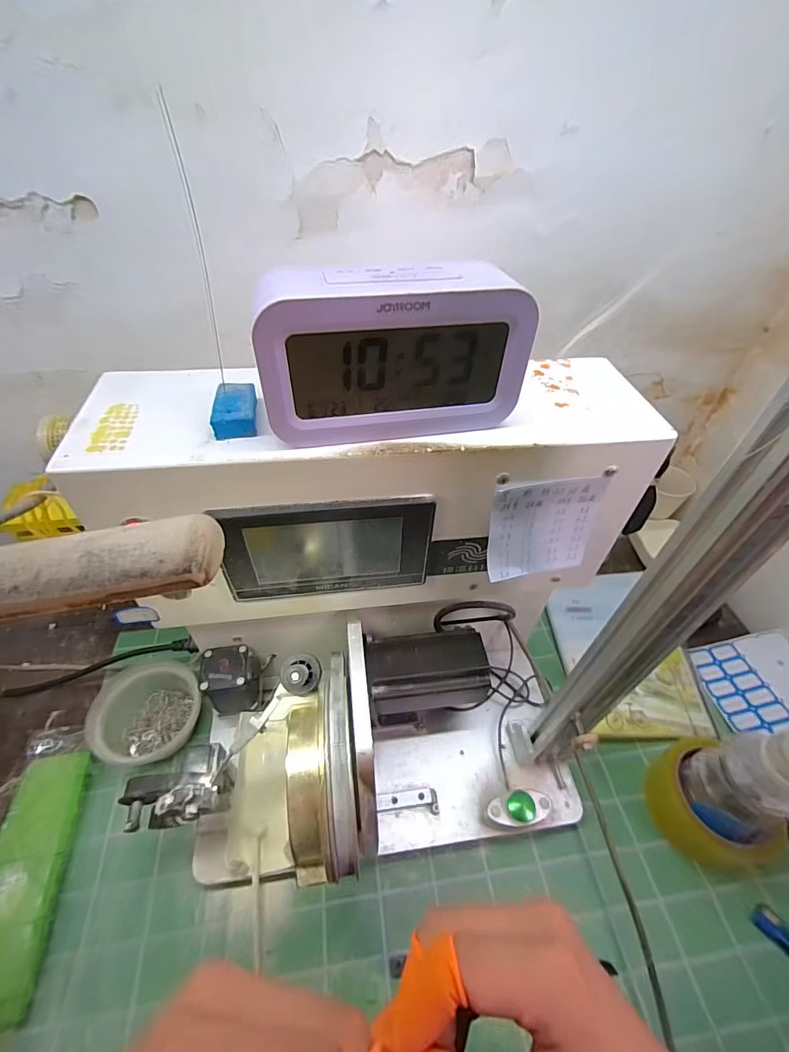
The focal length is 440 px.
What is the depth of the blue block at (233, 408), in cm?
25.2
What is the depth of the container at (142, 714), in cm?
44.7
